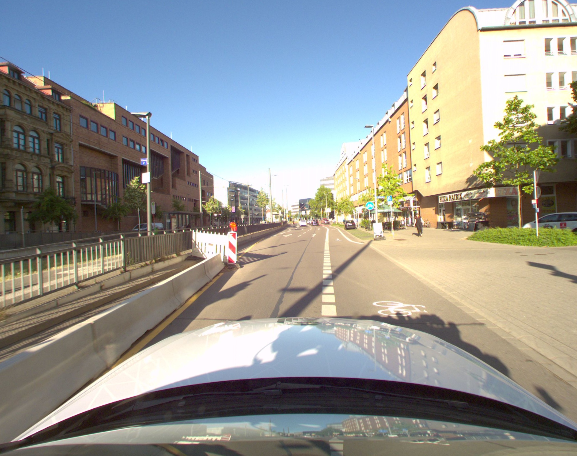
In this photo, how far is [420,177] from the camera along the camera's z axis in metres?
31.0

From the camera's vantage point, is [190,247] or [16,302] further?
[190,247]

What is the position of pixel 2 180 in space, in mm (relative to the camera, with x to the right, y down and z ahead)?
(-27600, -4591, 25690)

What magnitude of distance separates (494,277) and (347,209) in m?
41.8

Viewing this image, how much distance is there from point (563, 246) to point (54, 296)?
56.3ft

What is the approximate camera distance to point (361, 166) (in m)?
61.4

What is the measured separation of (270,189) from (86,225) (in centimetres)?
2639

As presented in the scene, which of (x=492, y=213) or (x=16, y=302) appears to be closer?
(x=16, y=302)

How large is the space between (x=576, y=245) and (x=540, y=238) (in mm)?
1174

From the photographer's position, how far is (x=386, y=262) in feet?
31.4

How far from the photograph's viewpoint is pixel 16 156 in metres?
26.0

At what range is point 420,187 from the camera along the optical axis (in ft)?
102

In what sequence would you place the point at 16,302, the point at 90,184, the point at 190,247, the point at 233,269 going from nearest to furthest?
the point at 16,302 < the point at 233,269 < the point at 190,247 < the point at 90,184

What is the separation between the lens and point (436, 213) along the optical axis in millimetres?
30442

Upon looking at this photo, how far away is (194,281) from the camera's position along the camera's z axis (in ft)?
19.3

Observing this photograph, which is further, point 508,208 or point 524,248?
point 508,208

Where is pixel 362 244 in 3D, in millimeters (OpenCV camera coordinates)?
(4903, 1050, 17005)

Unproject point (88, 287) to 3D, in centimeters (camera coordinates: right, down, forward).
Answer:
(-409, 120, 547)

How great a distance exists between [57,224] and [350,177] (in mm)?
64535

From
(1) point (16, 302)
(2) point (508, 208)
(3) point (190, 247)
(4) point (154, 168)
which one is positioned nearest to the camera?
(1) point (16, 302)

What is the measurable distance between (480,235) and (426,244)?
138 inches

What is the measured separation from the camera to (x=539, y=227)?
12.9 metres

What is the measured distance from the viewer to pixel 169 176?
194 feet
